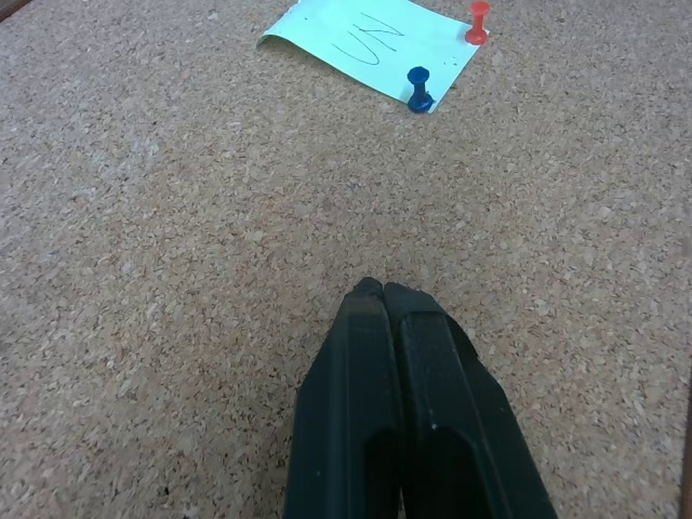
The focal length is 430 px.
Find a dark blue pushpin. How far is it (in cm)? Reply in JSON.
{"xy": [422, 102], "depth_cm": 14.0}
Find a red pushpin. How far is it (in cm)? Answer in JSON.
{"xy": [477, 35], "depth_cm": 15.8}
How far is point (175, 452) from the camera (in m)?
0.093
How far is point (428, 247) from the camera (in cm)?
11.7
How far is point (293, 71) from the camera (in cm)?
15.3
